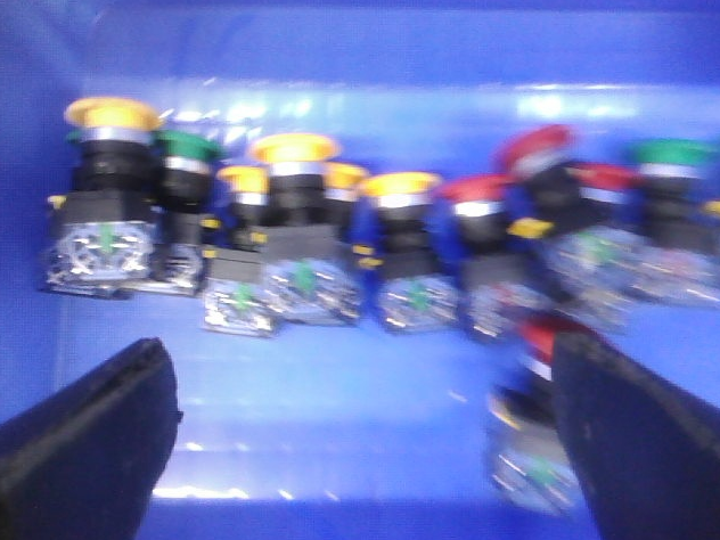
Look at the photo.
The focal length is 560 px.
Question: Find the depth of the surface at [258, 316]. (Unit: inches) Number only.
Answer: 10.2

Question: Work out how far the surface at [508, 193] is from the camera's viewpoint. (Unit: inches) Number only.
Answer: 10.7

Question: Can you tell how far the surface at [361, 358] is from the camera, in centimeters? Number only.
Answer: 28.5

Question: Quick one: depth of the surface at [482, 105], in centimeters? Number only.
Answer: 29.9

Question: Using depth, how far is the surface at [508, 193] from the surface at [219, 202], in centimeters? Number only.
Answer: 14.6

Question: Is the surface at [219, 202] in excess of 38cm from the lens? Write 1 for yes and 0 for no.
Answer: 0

